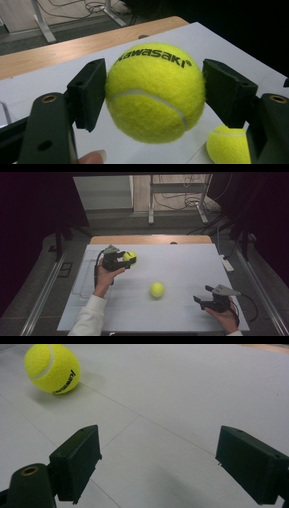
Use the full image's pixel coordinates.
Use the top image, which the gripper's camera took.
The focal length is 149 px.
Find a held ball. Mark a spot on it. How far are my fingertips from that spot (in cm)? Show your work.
Where the fingertips would meet: pixel (150, 75), depth ≈ 10.8 cm
Held ball: pixel (154, 92), depth ≈ 6.6 cm
Forward = object depth - fingertip depth = 6.6 - 10.8 = -4.2 cm
Right of the fingertips ≈ 0.0 cm
Down from the fingertips ≈ 0.9 cm
Distance = sqrt(forward^2 + right^2 + down^2) = sqrt((-4.2)^2 + 0.0^2 + 0.9^2) = 4.3 cm
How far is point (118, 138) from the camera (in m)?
0.234
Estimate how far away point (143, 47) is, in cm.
7.9
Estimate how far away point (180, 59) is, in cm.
7.4
